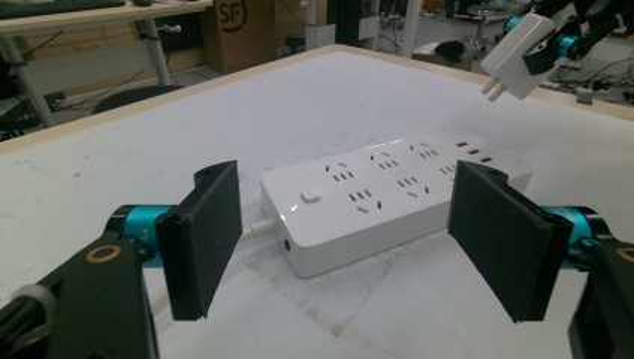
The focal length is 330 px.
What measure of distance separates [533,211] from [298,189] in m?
0.175

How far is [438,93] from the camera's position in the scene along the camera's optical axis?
0.480 metres

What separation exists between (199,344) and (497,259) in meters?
0.157

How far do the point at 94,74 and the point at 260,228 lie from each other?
5.773 feet

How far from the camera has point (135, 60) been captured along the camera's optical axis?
1654 mm

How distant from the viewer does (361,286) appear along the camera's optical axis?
0.674 ft

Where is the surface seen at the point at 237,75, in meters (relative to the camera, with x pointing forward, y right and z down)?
(0.546, -0.135, -0.175)

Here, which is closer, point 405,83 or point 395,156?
point 395,156

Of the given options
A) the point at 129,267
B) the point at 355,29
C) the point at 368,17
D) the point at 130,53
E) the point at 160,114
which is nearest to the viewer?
the point at 129,267

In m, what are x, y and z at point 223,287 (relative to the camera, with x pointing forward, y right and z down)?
(0.203, -0.059, 0.068)

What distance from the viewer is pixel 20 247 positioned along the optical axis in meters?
0.225

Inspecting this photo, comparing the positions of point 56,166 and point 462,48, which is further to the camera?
point 462,48

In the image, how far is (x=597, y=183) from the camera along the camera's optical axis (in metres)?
0.304

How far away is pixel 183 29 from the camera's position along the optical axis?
2380mm

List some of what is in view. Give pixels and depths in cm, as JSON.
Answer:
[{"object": "switch", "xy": [310, 198], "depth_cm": 22.5}, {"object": "charger", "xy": [518, 56], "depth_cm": 25.2}]

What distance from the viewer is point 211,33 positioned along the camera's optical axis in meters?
2.394

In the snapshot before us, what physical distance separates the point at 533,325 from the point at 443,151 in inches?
5.82

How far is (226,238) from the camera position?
0.310 ft
